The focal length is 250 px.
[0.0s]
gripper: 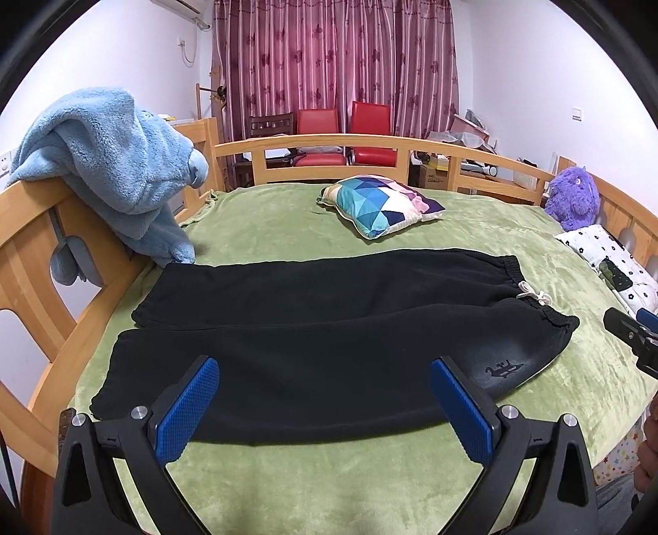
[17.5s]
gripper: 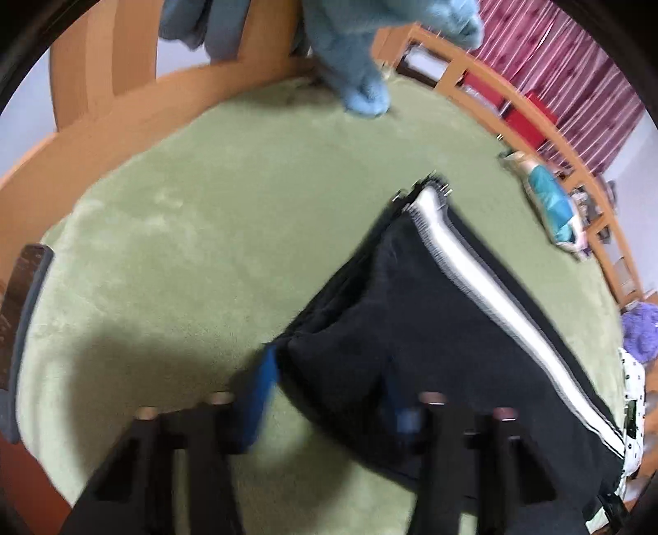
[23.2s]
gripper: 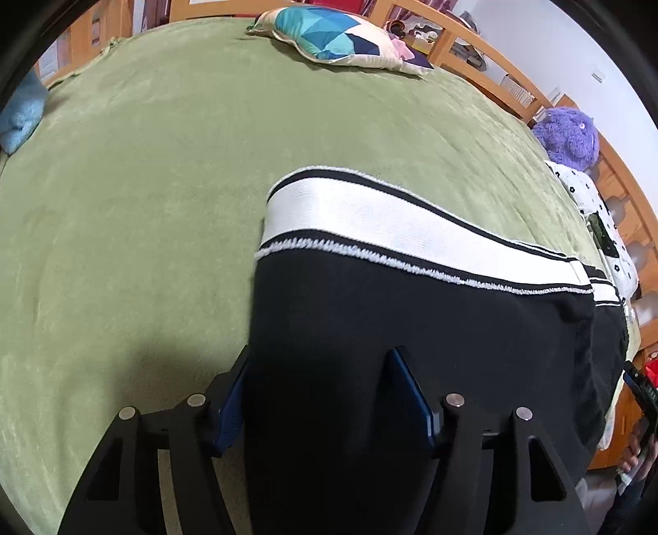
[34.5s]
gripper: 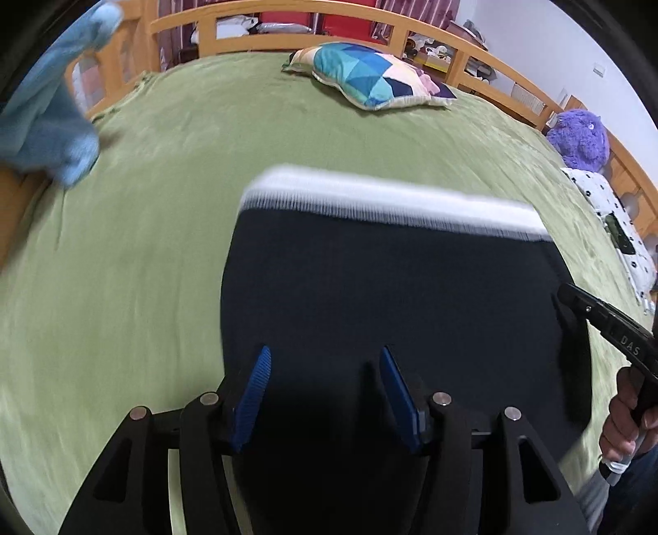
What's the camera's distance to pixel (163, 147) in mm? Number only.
279
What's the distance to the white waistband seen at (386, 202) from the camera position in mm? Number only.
165
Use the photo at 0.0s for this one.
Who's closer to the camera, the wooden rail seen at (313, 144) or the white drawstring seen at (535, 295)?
white drawstring
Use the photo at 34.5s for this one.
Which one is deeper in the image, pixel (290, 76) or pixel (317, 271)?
pixel (290, 76)
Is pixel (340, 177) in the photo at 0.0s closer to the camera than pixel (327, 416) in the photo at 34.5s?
no
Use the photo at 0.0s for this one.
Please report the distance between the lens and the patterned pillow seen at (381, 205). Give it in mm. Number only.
703
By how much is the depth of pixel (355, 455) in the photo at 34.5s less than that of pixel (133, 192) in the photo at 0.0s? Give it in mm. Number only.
240
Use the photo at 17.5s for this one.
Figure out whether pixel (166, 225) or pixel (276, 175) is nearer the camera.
pixel (166, 225)
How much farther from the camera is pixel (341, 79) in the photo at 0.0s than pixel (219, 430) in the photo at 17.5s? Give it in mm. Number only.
1642
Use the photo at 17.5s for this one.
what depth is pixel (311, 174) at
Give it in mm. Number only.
217
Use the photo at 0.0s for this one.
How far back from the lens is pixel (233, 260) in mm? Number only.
629
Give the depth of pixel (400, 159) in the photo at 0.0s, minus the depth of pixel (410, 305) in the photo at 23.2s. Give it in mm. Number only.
889
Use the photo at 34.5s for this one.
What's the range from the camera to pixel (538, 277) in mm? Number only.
166
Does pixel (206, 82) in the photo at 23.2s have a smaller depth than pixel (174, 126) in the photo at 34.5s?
yes
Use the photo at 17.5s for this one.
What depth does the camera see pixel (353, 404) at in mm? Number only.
118
